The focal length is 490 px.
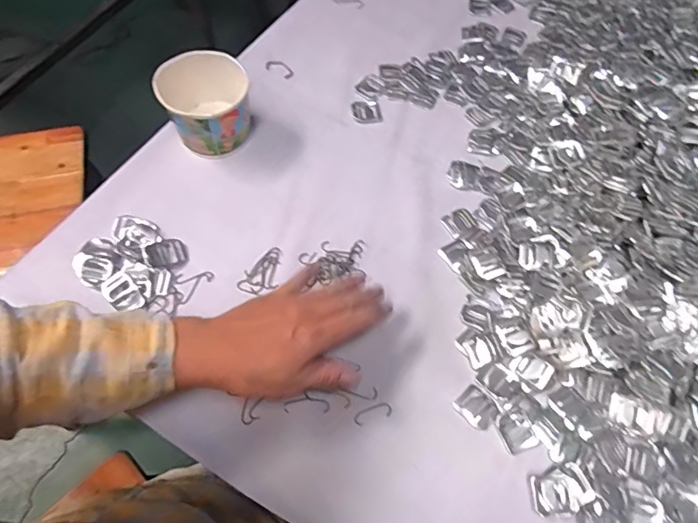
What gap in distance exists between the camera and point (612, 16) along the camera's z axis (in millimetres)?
656

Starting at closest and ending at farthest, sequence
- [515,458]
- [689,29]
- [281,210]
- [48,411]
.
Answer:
[48,411] < [515,458] < [281,210] < [689,29]

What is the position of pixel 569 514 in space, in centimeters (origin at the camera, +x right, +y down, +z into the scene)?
(18.0, 20.6, 39.1)

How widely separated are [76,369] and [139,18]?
1.806 meters

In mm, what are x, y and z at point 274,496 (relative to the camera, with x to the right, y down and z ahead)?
(-60, 192, 400)

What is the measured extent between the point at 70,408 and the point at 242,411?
13.5 cm

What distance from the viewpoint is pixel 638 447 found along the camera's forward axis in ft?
1.385

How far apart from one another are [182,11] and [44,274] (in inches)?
64.44

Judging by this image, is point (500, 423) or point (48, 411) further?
point (500, 423)

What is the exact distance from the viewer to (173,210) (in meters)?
0.526

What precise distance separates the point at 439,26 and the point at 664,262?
1.396 feet

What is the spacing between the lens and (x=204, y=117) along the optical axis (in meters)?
0.491

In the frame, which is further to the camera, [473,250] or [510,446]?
[473,250]

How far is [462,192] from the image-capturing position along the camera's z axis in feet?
1.798

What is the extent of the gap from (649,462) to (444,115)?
1.401 feet

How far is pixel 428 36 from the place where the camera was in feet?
2.142

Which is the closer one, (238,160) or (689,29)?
(238,160)

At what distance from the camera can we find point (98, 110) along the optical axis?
1898 mm

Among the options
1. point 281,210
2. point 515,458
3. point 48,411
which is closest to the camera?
point 48,411

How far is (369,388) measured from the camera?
444mm

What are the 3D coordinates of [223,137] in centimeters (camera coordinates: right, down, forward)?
(-13.3, -13.2, 52.5)

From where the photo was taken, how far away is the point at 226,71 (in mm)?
506

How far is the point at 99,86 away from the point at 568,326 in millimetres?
1924
